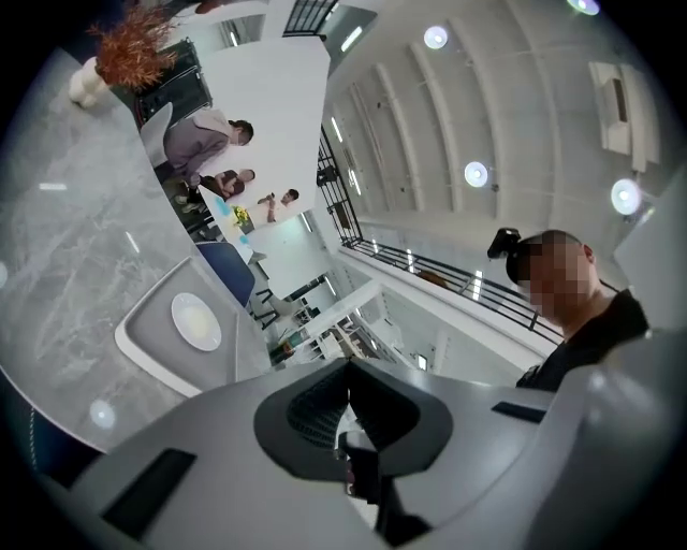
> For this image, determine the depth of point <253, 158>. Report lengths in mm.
2156
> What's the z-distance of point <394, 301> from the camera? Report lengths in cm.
351.8
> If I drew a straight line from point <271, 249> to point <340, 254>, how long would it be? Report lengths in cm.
231.9
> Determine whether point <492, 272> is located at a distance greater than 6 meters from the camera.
no
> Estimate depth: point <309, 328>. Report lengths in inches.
114.6
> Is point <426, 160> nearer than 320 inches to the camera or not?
yes
